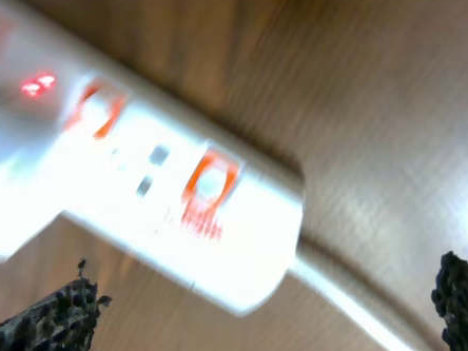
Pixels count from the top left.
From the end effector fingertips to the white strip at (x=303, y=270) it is 7.2 centimeters.
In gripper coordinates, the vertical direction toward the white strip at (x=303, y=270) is down.
